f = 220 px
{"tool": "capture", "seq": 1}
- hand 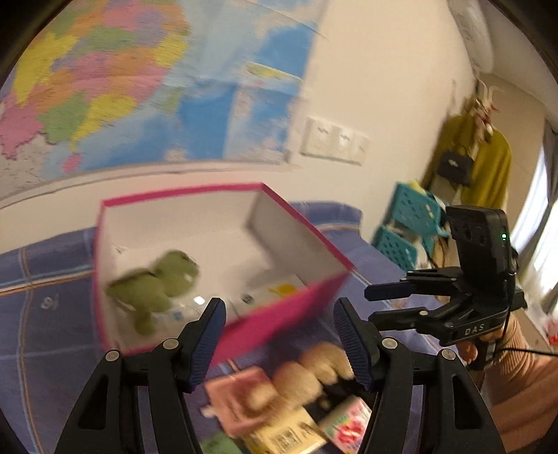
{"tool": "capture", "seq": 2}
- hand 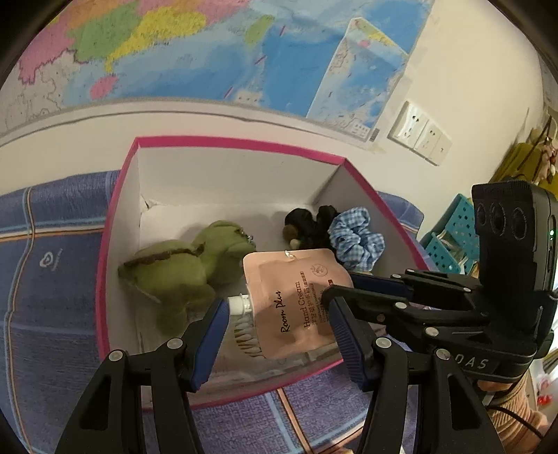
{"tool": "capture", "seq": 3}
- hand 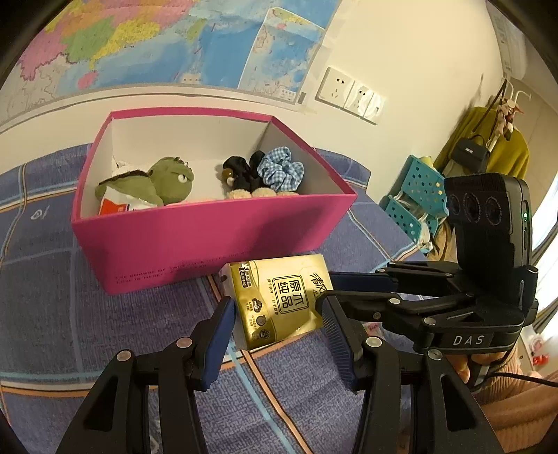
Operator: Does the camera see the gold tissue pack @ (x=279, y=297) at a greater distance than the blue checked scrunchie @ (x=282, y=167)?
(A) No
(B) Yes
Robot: A
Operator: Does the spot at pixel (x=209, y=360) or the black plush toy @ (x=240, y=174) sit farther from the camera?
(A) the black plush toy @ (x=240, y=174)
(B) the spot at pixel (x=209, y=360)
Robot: A
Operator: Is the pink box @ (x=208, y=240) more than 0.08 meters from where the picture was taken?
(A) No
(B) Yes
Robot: B
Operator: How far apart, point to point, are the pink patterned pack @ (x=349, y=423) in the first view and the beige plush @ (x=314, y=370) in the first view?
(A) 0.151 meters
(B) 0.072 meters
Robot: B
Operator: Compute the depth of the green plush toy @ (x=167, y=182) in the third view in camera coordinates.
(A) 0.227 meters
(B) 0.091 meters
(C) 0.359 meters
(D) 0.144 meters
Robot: A
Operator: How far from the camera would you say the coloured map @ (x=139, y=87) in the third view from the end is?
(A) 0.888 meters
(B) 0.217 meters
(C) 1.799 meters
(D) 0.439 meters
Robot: B
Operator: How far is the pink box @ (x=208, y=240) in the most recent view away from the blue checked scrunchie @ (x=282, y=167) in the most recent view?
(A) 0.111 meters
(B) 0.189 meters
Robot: B
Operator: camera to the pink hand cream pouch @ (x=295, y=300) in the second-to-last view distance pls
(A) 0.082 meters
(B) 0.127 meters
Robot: B
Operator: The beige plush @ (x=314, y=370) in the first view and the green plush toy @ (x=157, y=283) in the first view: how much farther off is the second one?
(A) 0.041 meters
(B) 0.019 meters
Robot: A
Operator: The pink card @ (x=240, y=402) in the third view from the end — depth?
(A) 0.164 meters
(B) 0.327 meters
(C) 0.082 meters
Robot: A
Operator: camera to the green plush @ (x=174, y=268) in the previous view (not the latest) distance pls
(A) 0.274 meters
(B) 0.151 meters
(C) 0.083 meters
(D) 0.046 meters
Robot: B
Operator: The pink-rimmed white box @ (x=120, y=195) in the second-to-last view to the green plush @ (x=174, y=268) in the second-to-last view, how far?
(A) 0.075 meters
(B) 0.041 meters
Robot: A
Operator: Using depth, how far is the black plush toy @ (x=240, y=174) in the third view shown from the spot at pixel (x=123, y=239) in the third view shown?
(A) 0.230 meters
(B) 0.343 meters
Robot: A
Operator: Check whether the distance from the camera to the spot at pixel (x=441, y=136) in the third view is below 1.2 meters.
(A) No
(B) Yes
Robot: B
